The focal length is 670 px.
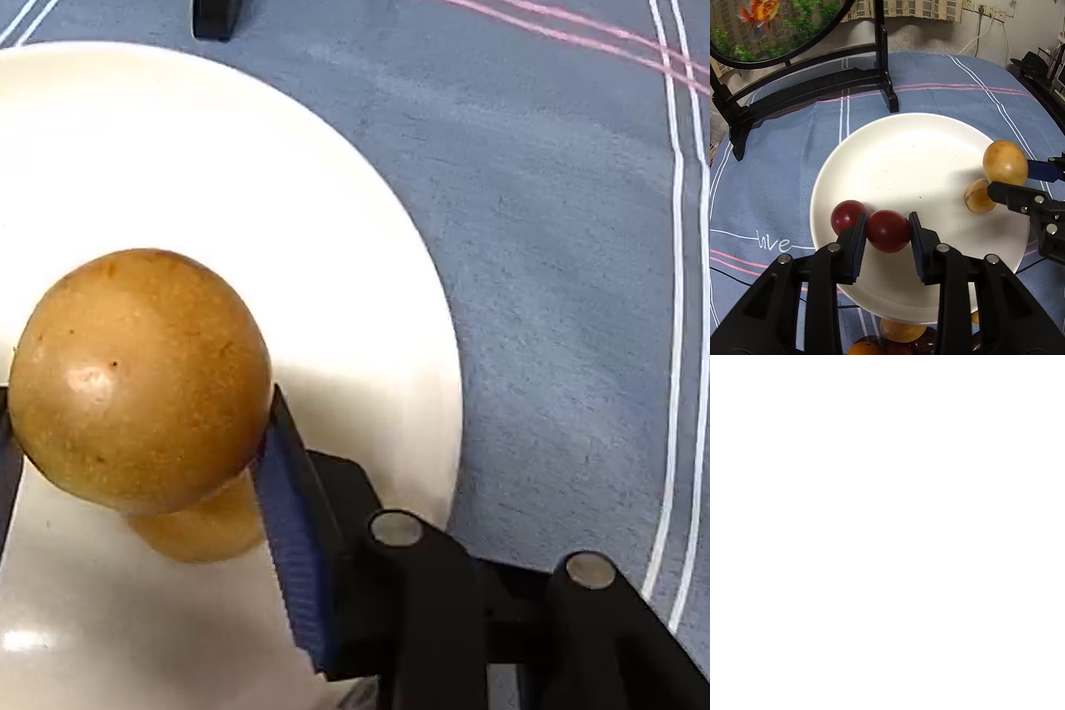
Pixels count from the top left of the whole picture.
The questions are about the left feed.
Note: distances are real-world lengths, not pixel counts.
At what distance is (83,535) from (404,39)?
0.748 ft

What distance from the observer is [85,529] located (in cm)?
17.4

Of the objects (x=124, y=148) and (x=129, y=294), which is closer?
(x=129, y=294)

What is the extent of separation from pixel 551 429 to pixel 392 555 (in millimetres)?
135

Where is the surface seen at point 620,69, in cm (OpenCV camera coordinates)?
(12.7, -11.5, 26.4)

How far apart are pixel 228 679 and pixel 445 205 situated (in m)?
0.167

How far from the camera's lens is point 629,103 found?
257 mm

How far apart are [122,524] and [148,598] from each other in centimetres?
2.3

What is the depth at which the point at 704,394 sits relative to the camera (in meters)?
0.212

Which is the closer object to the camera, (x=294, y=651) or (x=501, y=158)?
(x=294, y=651)

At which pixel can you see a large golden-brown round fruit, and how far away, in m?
[137,368], 0.095 m

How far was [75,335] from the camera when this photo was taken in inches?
3.77

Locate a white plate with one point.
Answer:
(39, 133)

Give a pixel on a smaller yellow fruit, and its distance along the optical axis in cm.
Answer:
[205,524], 15.6 cm

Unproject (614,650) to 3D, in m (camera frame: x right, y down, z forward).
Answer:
(0.033, 0.035, 0.070)

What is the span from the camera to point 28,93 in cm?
20.8

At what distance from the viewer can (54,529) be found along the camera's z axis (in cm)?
17.3

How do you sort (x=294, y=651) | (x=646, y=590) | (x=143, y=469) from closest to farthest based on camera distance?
(x=143, y=469)
(x=294, y=651)
(x=646, y=590)

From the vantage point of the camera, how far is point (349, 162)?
0.203 metres

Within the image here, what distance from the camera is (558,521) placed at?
0.194m
